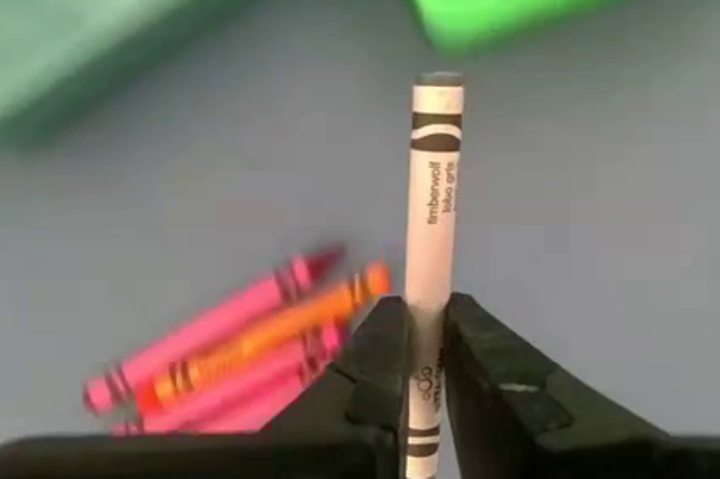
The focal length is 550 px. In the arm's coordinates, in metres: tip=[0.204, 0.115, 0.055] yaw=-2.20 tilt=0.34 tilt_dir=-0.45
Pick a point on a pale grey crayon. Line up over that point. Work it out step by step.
Pale grey crayon: at (432, 201)
Spot straight below the gripper: (424, 286)
Error right in the image ≈ 0.000 m
Error up in the image ≈ 0.024 m
Image right, in the arm's axes = (cos(yaw), sin(yaw)) = (cos(-2.20), sin(-2.20)) = (-0.589, -0.808)
Image up, in the arm's axes = (-sin(yaw), cos(yaw)) = (0.808, -0.589)
Move = error right × image right + error up × image up = 0.000 × (-0.589, -0.808) + 0.024 × (0.808, -0.589) = (0.019, -0.014) m
Target = tip + move = (0.204, 0.115) + (0.019, -0.014) = (0.223, 0.101) m
Length of the move = √(0.019² + (-0.014)²) = 0.024 m
Lined up already (within 0.02 m)? 0.024 ≥ 0.02, so no
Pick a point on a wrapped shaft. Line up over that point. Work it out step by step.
Wrapped shaft: at (427, 304)
Spot straight below the gripper: (424, 286)
Error right in the image ≈ -0.001 m
Error up in the image ≈ 0.006 m (as if seen from straight overhead; perspective puts the point's pixel below the landing spot)
Image right, in the arm's axes = (cos(yaw), sin(yaw)) = (cos(-2.20), sin(-2.20)) = (-0.589, -0.808)
Image up, in the arm's axes = (-sin(yaw), cos(yaw)) = (0.808, -0.589)
Move = error right × image right + error up × image up = -0.001 × (-0.589, -0.808) + 0.006 × (0.808, -0.589) = (0.005, -0.003) m
Target = tip + move = (0.204, 0.115) + (0.005, -0.003) = (0.209, 0.112) m
Length of the move = √(0.005² + (-0.003)²) = 0.006 m
Lined up already (within 0.02 m)? 0.006 < 0.02, so yes
